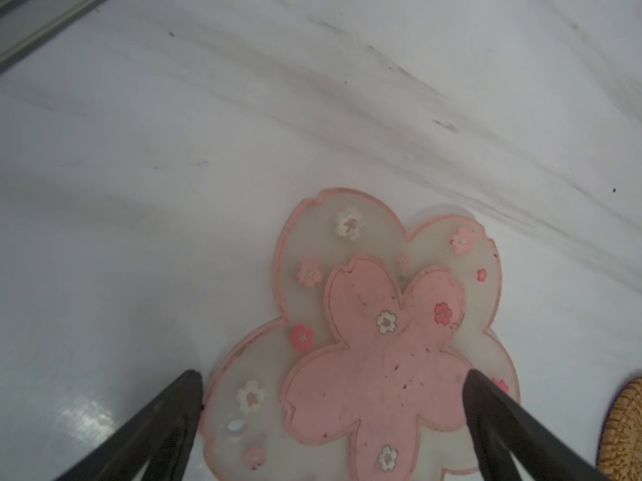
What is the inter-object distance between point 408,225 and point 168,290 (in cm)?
10.4

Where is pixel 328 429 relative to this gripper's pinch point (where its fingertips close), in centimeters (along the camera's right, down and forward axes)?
(0.0, 2.6, 2.1)

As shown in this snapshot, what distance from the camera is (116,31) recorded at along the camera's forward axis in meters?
0.095

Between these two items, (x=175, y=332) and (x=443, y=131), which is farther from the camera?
(x=443, y=131)

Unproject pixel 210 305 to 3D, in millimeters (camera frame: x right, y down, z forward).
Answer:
(-41, 22, 103)

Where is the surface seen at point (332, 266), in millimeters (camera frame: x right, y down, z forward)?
(5, 10, 118)

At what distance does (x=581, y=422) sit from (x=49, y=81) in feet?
1.009

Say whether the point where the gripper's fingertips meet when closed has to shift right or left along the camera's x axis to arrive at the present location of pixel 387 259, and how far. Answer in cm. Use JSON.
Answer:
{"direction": "right", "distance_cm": 2.8}

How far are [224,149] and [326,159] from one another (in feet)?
0.135

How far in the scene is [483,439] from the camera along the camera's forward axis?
0.084 meters

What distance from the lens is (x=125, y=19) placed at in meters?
0.096

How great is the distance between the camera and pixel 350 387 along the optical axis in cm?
11.9

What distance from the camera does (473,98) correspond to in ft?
0.474

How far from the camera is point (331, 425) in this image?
0.116m

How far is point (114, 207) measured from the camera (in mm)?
94

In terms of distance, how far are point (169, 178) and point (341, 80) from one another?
82 mm

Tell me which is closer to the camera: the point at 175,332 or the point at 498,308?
the point at 175,332

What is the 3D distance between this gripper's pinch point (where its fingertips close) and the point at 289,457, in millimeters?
39

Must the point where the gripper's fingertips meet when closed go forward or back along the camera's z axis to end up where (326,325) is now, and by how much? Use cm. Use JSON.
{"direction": "forward", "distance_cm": 2.1}

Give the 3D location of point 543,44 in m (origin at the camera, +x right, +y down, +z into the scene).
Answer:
(0.144, -0.118, 0.164)

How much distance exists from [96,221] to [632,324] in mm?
321

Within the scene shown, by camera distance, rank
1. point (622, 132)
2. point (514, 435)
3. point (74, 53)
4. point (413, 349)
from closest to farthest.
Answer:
point (514, 435) → point (74, 53) → point (413, 349) → point (622, 132)

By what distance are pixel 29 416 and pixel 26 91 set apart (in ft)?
0.308

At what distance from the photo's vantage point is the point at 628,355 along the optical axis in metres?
0.185

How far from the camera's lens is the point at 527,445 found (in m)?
0.065

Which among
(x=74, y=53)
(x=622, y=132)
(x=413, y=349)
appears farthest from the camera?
(x=622, y=132)
